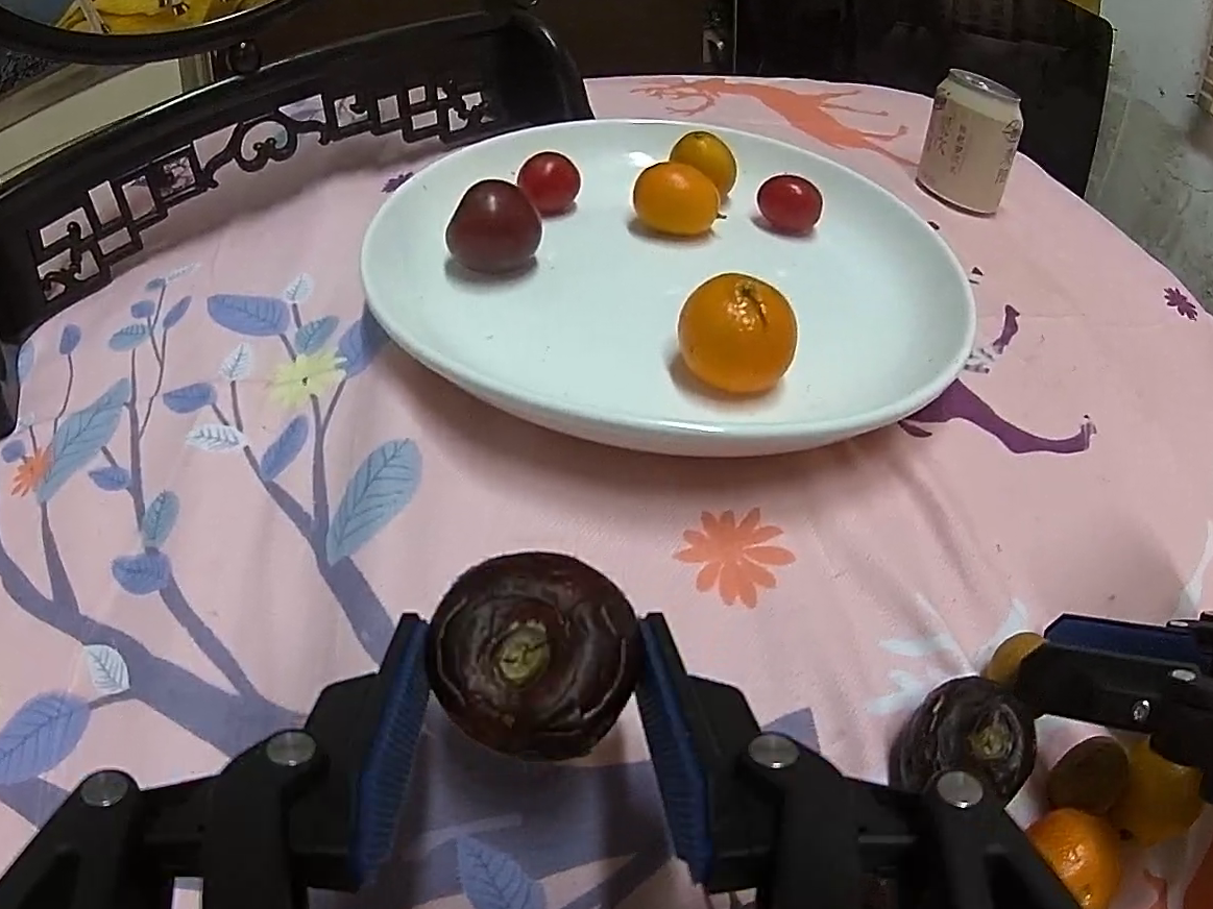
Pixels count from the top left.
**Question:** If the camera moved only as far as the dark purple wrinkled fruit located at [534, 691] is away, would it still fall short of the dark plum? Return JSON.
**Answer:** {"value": "yes"}

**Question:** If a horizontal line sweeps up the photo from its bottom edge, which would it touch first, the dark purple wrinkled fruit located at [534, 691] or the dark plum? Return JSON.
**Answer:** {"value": "the dark purple wrinkled fruit"}

